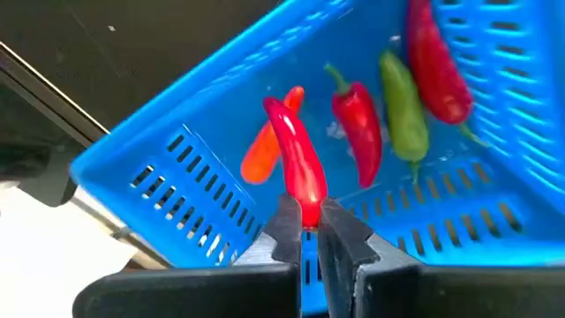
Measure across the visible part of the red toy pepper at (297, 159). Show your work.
Physical size ≈ 1.3 cm
Edges: (283, 164), (316, 155)
Size in pixels = √((316 − 283)² + (164 − 155)²) = 34 px
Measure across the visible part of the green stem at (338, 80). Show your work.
Physical size ≈ 1.5 cm
Edges: (330, 64), (345, 93)
Size in pixels = √((345 − 330)² + (93 − 64)²) = 33 px
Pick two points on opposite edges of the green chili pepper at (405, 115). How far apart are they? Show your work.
Physical size ≈ 1.5 cm
Edges: (388, 118), (424, 113)
Size in pixels = √((424 − 388)² + (118 − 113)²) = 36 px
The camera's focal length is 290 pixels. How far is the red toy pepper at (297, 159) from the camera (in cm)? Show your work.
Distance = focal length × physical size ÷ size in pixels = 290 × 1.3 ÷ 34 = 11.1 cm
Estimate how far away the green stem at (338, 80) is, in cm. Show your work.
Distance = focal length × physical size ÷ size in pixels = 290 × 1.5 ÷ 33 = 13.2 cm
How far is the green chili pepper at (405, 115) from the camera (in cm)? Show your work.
Distance = focal length × physical size ÷ size in pixels = 290 × 1.5 ÷ 36 = 12.1 cm
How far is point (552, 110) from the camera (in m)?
0.079
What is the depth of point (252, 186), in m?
0.181
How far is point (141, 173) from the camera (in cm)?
13.5
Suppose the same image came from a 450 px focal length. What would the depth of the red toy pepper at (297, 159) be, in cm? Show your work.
Distance = focal length × physical size ÷ size in pixels = 450 × 1.3 ÷ 34 = 17.2 cm
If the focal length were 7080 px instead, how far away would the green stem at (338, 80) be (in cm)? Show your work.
Distance = focal length × physical size ÷ size in pixels = 7080 × 1.5 ÷ 33 = 321.8 cm
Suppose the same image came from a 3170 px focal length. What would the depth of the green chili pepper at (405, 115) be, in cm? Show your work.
Distance = focal length × physical size ÷ size in pixels = 3170 × 1.5 ÷ 36 = 132.1 cm
